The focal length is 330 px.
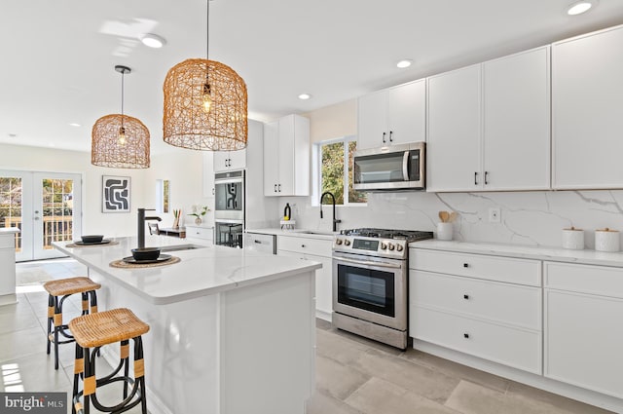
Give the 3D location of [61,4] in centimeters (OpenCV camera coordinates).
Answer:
(-156, -127, 204)

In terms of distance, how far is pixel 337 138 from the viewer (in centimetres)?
412

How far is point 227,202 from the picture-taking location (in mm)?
4570

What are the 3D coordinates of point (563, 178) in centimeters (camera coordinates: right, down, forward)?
(179, -20, 232)

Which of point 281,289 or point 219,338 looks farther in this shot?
point 281,289

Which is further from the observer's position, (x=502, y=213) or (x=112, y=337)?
(x=502, y=213)

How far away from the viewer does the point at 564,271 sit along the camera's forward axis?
210 centimetres

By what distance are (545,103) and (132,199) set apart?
8.54m

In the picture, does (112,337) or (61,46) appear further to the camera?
(61,46)

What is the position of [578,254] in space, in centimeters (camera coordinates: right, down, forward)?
(178, 32, 217)

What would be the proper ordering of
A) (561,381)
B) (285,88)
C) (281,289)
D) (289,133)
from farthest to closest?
(289,133)
(285,88)
(561,381)
(281,289)

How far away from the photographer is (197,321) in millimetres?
1592

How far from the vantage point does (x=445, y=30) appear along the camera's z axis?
93.3 inches

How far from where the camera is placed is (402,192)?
3361mm

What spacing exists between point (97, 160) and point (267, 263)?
6.80ft

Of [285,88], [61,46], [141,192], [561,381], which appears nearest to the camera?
[561,381]

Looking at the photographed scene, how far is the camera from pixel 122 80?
10.8ft

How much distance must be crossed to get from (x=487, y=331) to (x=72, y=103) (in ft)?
16.4

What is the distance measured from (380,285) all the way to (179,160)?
19.1 feet

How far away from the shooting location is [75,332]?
1.64 meters

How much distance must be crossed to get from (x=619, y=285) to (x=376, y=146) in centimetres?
211

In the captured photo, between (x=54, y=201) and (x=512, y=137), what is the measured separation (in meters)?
8.60

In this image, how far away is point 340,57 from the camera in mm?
2820
